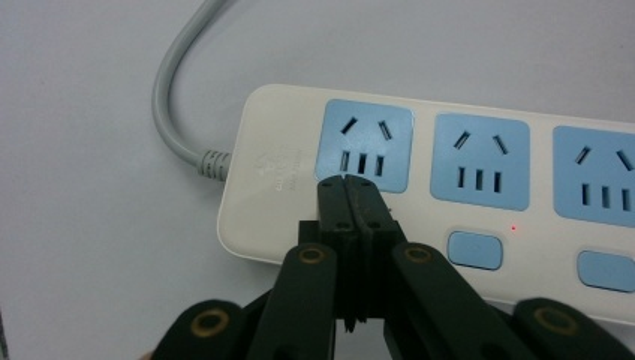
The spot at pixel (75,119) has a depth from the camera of 7 inches.
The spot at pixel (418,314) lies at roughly 2 inches from the camera.
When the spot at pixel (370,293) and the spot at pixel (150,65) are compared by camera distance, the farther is the spot at pixel (150,65).
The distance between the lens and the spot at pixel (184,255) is 6 inches.
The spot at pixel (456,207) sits 5 inches from the camera.
